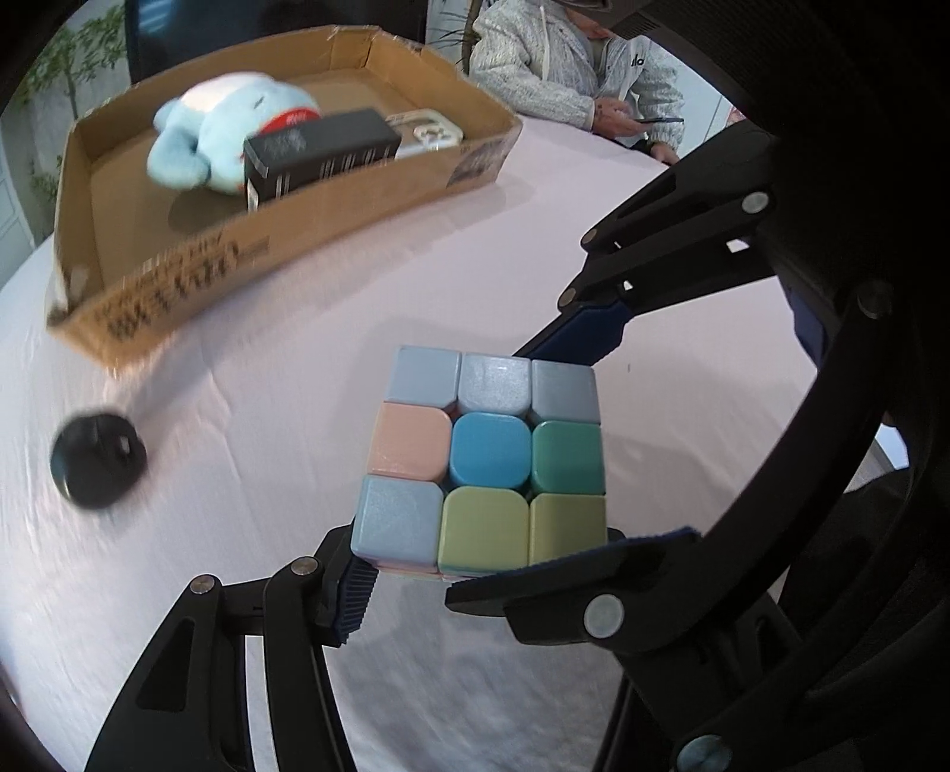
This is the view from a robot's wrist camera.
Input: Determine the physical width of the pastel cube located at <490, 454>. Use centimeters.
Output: 1.9 cm.
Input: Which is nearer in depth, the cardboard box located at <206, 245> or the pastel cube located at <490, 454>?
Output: The pastel cube.
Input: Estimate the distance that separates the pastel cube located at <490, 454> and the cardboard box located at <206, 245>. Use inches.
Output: 8.2 in.
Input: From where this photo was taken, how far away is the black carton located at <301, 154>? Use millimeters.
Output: 184 mm.
